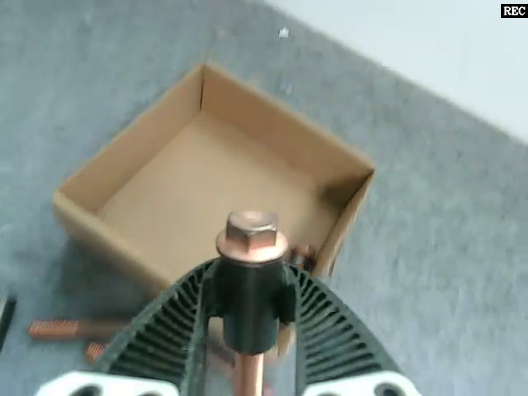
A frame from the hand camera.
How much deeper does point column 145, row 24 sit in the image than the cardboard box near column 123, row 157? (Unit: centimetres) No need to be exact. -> From the viewpoint, point column 145, row 24 is farther than the cardboard box near column 123, row 157 by approximately 11 cm.
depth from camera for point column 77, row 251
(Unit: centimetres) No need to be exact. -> Point column 77, row 251 appears at a camera distance of 24 cm.
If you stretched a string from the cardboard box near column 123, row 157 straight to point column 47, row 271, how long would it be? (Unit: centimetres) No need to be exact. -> Going straight from the cardboard box near column 123, row 157 to point column 47, row 271 covers 9 cm.
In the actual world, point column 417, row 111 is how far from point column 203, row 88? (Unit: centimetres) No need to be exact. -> Measured in 3D, the distance from point column 417, row 111 to point column 203, row 88 is 22 cm.
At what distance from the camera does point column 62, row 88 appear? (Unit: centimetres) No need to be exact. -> The distance between the camera and point column 62, row 88 comes out to 30 cm.
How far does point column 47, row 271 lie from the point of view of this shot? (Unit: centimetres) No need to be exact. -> The estimated depth of point column 47, row 271 from the camera is 23 cm.
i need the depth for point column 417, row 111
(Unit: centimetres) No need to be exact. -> By my estimate, point column 417, row 111 is 38 cm from the camera.
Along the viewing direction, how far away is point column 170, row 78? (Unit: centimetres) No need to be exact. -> By my estimate, point column 170, row 78 is 33 cm from the camera.
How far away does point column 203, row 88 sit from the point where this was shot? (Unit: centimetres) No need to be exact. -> In this image, the depth of point column 203, row 88 is roughly 30 cm.
